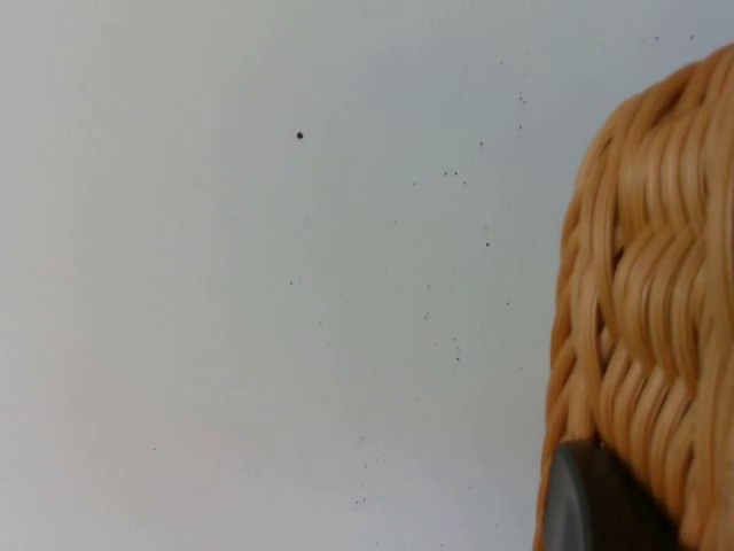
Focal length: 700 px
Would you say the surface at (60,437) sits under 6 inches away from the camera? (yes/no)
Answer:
No.
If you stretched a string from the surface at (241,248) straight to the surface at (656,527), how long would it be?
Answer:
Taking depth into account, the surface at (241,248) and the surface at (656,527) are 7.1 inches apart.
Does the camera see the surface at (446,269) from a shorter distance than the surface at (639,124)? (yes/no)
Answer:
No.
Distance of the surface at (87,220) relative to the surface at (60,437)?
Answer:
Taking depth into account, the surface at (60,437) and the surface at (87,220) are 2.7 inches apart.
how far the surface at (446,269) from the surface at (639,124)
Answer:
From the surface at (446,269) to the surface at (639,124) it is 6.8 inches.
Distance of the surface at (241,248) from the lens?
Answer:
The range from the camera to the surface at (241,248) is 9.5 inches.
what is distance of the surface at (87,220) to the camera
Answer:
Seen from the camera, the surface at (87,220) lies at a depth of 8.8 inches.
